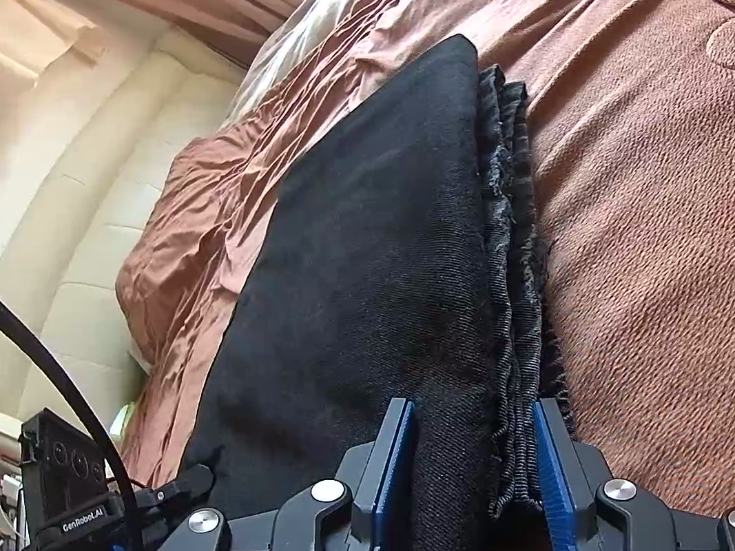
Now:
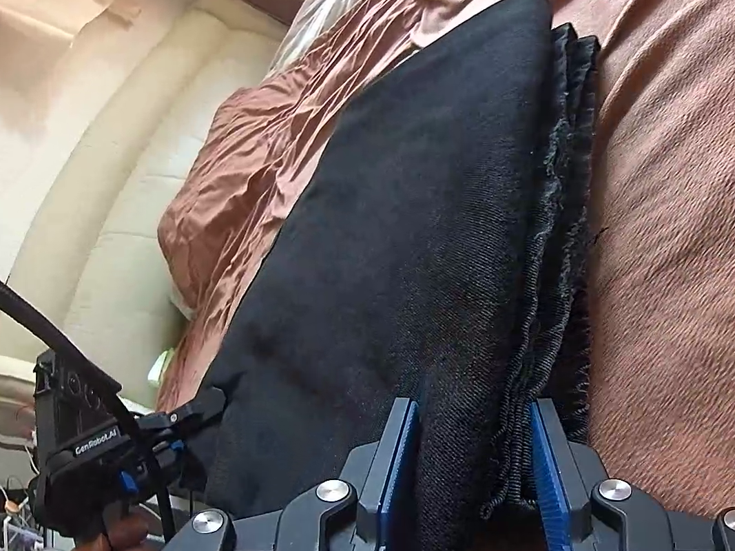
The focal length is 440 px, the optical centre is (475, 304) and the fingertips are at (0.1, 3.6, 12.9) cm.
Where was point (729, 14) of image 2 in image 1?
[646, 111]
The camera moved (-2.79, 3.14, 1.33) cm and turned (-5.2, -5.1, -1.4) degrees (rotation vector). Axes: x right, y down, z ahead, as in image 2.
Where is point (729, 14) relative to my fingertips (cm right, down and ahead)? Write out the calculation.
In image 1: (646, 111)
Lens distortion: too large to triangulate
Estimated depth ≈ 15.5 cm
Right of the camera ≈ 12.6 cm
Down from the camera ≈ -14.5 cm
From the fingertips = (right, down, depth) − fingertips = (12.6, -14.5, 15.5) − (0.1, 3.6, 12.9) = (12.5, -18.1, 2.6) cm
Between the fingers? no
